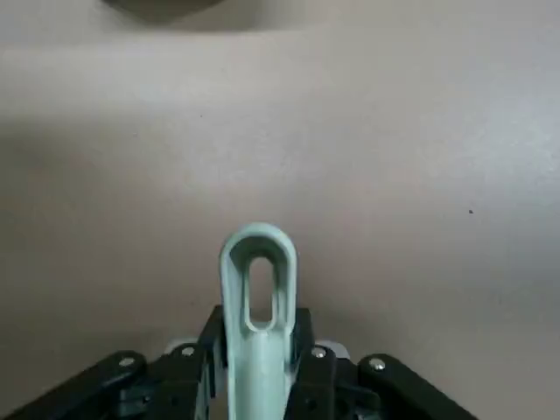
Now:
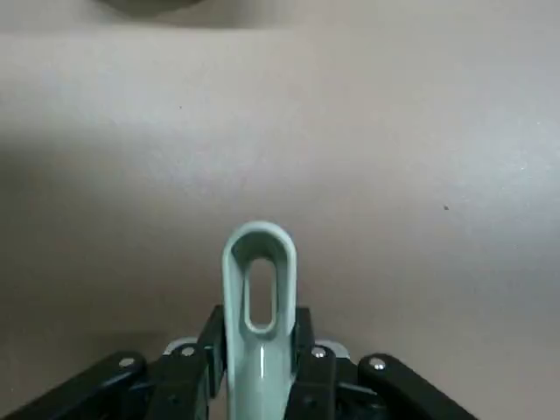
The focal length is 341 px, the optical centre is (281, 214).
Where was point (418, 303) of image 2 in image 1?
[439, 306]
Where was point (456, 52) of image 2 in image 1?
[478, 46]
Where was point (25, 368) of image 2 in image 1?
[68, 373]
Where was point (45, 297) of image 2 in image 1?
[81, 307]
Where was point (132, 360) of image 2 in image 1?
on the gripper
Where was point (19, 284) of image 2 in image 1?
[56, 295]
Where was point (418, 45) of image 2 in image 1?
[438, 40]
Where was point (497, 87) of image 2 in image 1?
[522, 81]
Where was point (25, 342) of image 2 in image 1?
[66, 349]
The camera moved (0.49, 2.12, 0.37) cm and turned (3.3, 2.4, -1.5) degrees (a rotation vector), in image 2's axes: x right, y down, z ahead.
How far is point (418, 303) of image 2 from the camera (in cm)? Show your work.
In image 1: (439, 306)
Lens distortion: small
Without the rotation = (439, 306) rotated by (-3.3, -2.4, 1.5) degrees = (422, 329)
Shift in y = 329 - 303 = 26 px
Pixels from centre = 329 - 214 = 115 px
Depth = (focal length * move down - pixels from centre * move ahead) / shift = (341 * 2.12 - 115 * 0.37) / 26 = (722.92 - 42.55) / 26 = 680.37 / 26 = 26.2 cm
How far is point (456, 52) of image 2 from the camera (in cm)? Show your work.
In image 1: (478, 46)
Lens distortion: small
Without the rotation = (478, 46) rotated by (-3.3, -2.4, 1.5) degrees = (459, 78)
Shift in y = 78 - 52 = 26 px
Pixels from centre = 78 - 214 = -136 px
Depth = (focal length * move down - pixels from centre * move ahead) / shift = (341 * 2.12 - (-136) * 0.37) / 26 = (722.92 - (-50.32)) / 26 = 773.24 / 26 = 29.7 cm
